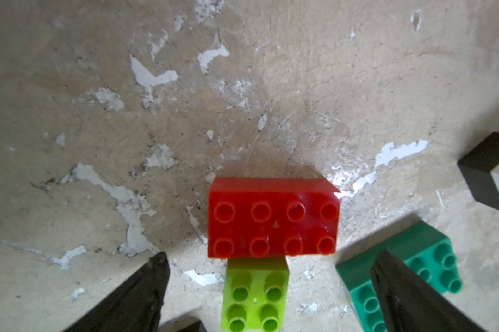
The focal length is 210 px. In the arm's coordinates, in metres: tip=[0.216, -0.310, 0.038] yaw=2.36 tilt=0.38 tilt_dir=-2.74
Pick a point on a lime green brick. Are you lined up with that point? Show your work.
Lime green brick: pixel (256, 277)
Where the gripper would land: (274, 256)
Gap right in the picture ~ -0.009 m
Gap up in the picture ~ -0.011 m
Picture right, in the arm's axes = (cos(yaw), sin(yaw)) = (cos(2.36), sin(2.36)) = (-0.710, 0.704)
Picture up, in the arm's axes = (-sin(yaw), cos(yaw)) = (-0.704, -0.710)
Move = gap right * picture right + gap up * picture up = -0.009 * (-0.710, 0.704) + (-0.011) * (-0.704, -0.710) = (0.014, 0.001) m
New position = tip + move = (0.216, -0.310) + (0.014, 0.001) = (0.230, -0.309) m
Distance to move = sqrt(0.014**2 + 0.001**2) = 0.014 m
Lined up (within 0.02 m)? 0.014 < 0.02, so yes
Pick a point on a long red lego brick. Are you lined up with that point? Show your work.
Long red lego brick: pixel (271, 216)
Where the gripper would land: (274, 256)
Gap right in the picture ~ -0.001 m
Gap up in the picture ~ 0.018 m
Picture right, in the arm's axes = (cos(yaw), sin(yaw)) = (cos(2.36), sin(2.36)) = (-0.710, 0.704)
Picture up, in the arm's axes = (-sin(yaw), cos(yaw)) = (-0.704, -0.710)
Move = gap right * picture right + gap up * picture up = -0.001 * (-0.710, 0.704) + 0.018 * (-0.704, -0.710) = (-0.012, -0.013) m
New position = tip + move = (0.216, -0.310) + (-0.012, -0.013) = (0.204, -0.323) m
Distance to move = sqrt((-0.012)**2 + (-0.013)**2) = 0.018 m
Lined up (within 0.02 m)? 0.018 < 0.02, so yes
